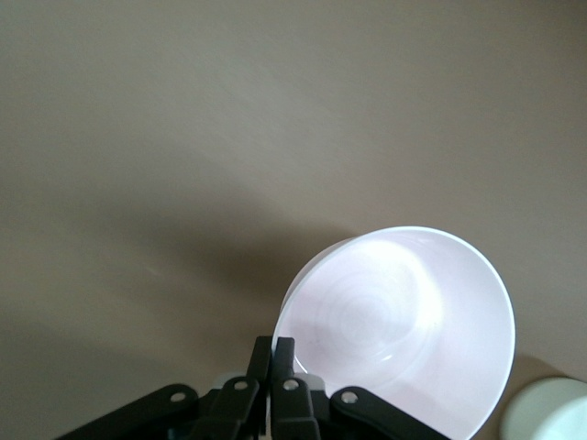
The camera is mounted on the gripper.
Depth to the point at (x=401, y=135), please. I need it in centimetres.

26.0 cm

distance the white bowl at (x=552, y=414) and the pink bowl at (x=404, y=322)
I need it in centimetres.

17.7 cm

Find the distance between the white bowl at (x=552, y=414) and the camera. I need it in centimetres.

27.4 cm

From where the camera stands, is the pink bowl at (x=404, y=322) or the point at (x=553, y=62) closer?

the pink bowl at (x=404, y=322)

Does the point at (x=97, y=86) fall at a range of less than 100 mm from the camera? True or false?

false

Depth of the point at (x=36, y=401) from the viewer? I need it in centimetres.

26.6 cm

